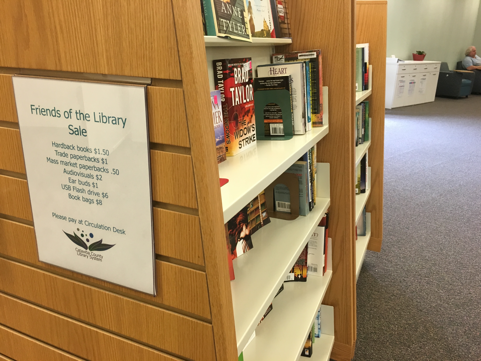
[request] I'd like to know the distance between the white shelf at (x=271, y=269) and the book spine at (x=310, y=178). Measure in metres.
[reply] ~0.43 meters.
[request] what length is the book spine at (x=310, y=178)
Measure in metres.
[reply] ~0.20 meters.
[request] Which is nearer to the camera, would you say: the book spine at (x=310, y=178) or the white shelf at (x=271, y=269)?
[reply] The white shelf.
